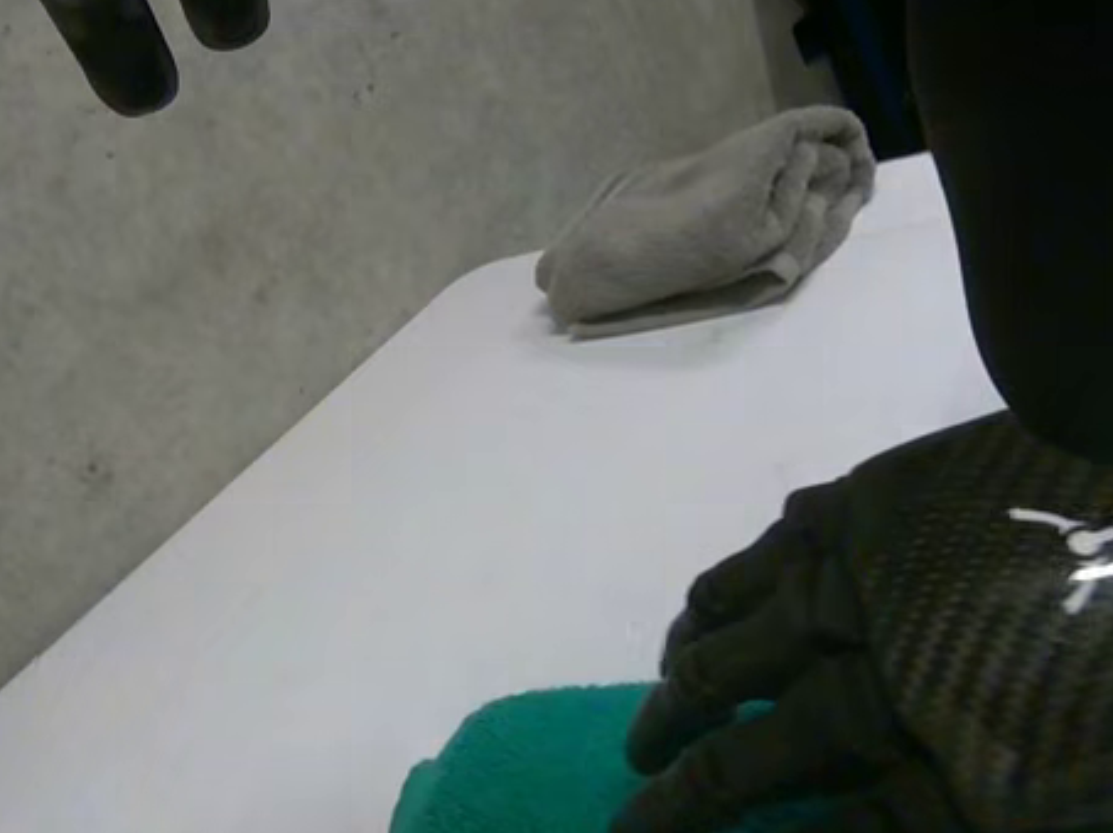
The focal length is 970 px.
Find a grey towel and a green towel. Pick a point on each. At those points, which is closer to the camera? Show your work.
Grey towel: pixel (706, 222), depth ≈ 58.6 cm
Green towel: pixel (509, 799), depth ≈ 27.7 cm
Comparison: 27.7 < 58.6
Closer: green towel
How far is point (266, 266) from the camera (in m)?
0.823
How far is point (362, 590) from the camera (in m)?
0.510
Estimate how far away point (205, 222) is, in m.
0.782
